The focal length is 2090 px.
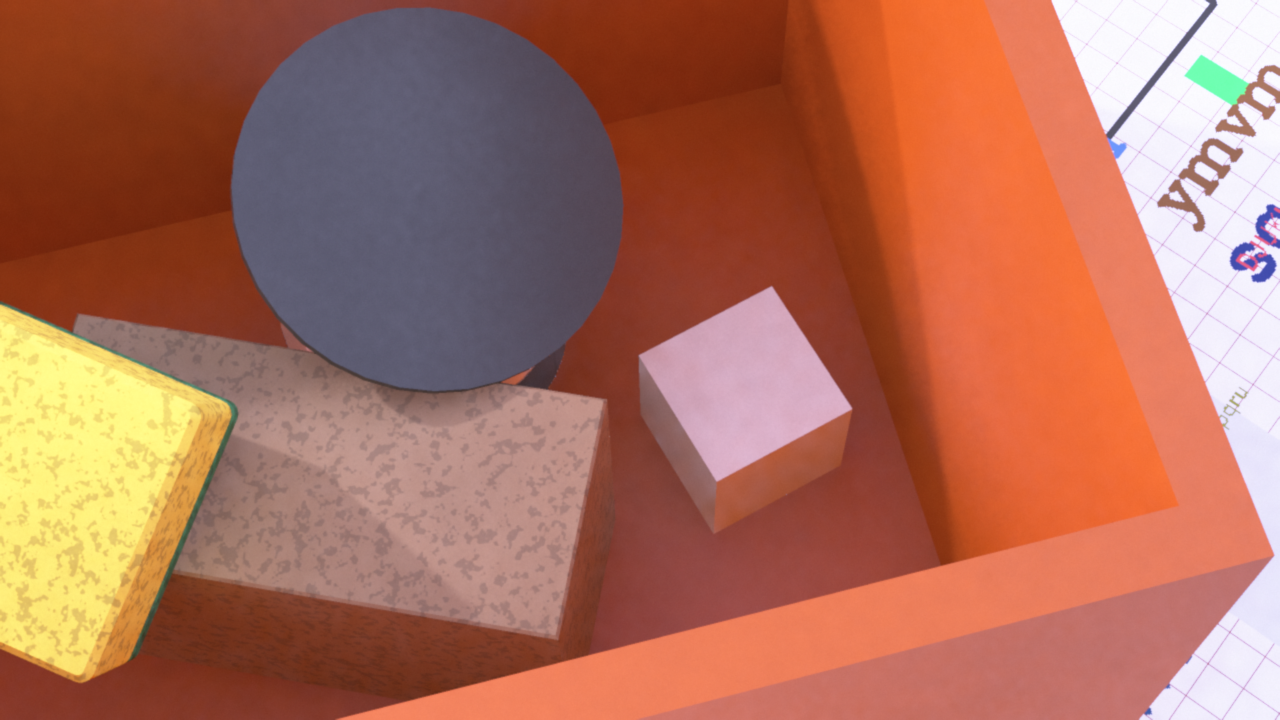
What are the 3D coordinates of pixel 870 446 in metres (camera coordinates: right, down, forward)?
(0.070, 0.026, 0.631)

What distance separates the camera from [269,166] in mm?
530

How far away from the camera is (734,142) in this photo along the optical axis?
0.675 m

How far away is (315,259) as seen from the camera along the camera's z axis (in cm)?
52.9

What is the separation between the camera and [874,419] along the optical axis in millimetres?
635

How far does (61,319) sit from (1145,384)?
373 millimetres

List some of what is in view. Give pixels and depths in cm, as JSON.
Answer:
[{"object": "block", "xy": [743, 409], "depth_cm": 58.9}, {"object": "coaster", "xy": [426, 200], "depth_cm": 54.0}]

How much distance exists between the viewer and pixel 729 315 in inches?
23.66

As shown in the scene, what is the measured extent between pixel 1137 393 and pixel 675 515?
9.45 inches

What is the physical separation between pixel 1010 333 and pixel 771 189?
19.8 centimetres

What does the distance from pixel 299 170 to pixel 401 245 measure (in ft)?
0.105

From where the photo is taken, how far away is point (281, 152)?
1.745 feet

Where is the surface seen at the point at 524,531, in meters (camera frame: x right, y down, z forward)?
(-0.029, 0.043, 0.524)

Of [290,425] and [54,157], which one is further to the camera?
[54,157]

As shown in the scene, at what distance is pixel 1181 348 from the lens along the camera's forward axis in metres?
0.406

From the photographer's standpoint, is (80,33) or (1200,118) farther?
(1200,118)

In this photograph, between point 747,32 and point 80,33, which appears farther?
point 747,32

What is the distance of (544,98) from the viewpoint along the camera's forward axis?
55.4 centimetres
